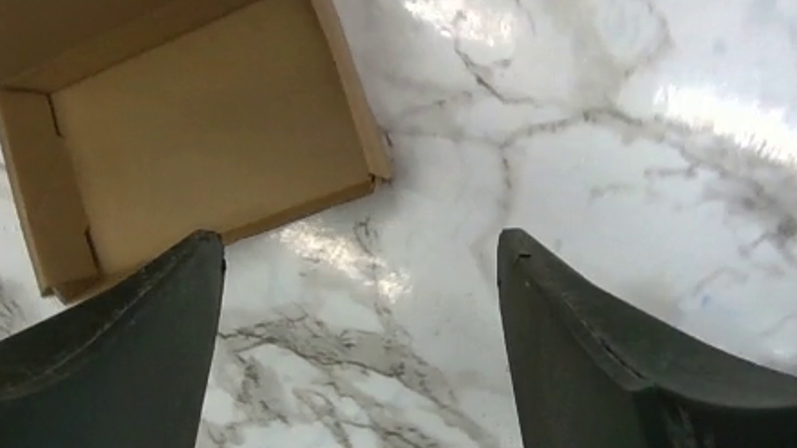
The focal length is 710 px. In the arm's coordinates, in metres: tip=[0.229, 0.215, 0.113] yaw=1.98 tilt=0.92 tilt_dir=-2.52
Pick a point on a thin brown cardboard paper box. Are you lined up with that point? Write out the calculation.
Thin brown cardboard paper box: at (154, 26)
Going straight down, the gripper lands at: (447, 213)
Gap right in the image ≈ -0.103 m
Gap up in the image ≈ 0.067 m
Image right, in the arm's axes = (cos(yaw), sin(yaw)) = (cos(1.98), sin(1.98)) = (-0.398, 0.917)
Image up, in the arm's axes = (-sin(yaw), cos(yaw)) = (-0.917, -0.398)
Move = gap right · image right + gap up · image up = -0.103 · (-0.398, 0.917) + 0.067 · (-0.917, -0.398) = (-0.020, -0.121) m
Target = tip + move = (0.229, 0.215) + (-0.020, -0.121) = (0.209, 0.094) m
Length of the move = √((-0.020)² + (-0.121)²) = 0.123 m
Lined up (within 0.02 m)? 0.123 ≥ 0.02, so no
